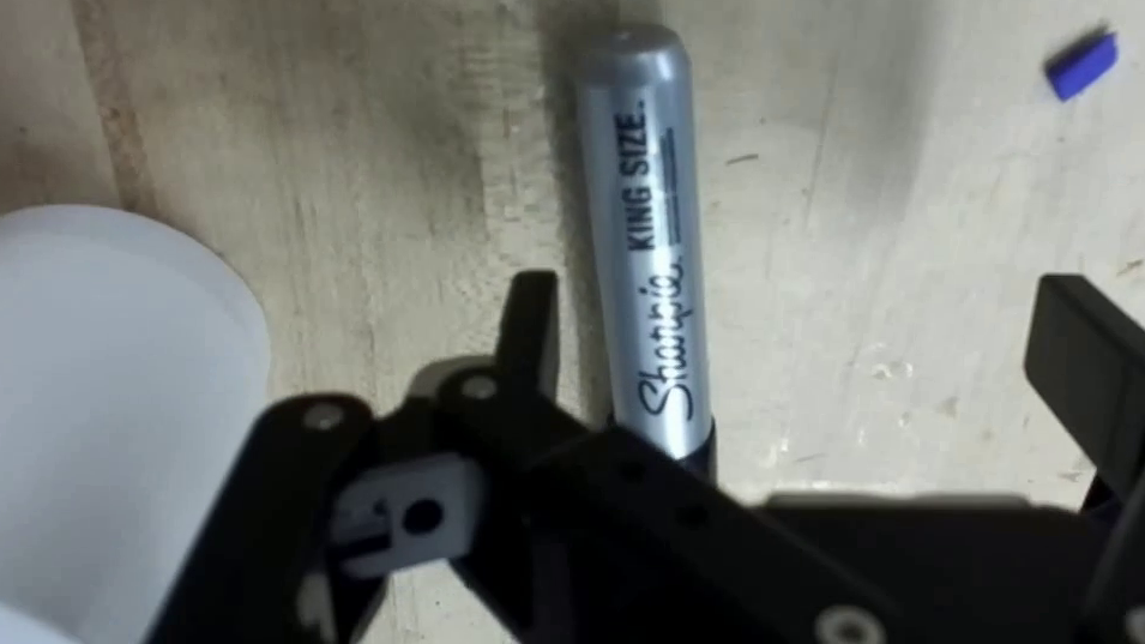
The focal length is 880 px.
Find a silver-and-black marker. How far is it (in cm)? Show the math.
Location: (645, 247)
Edge pixels: (594, 255), (699, 247)
Apparent size = sqrt((699 - 594)^2 + (255 - 247)^2) = 105 px
Real size: about 2.0 cm
Depth = focal length * real size / apparent size = 880 * 2.0 / 105 = 16.8 cm
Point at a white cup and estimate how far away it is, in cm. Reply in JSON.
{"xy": [65, 381], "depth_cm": 12.9}
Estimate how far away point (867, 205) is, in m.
0.19
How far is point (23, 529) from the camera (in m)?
0.11
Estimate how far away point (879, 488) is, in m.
0.23
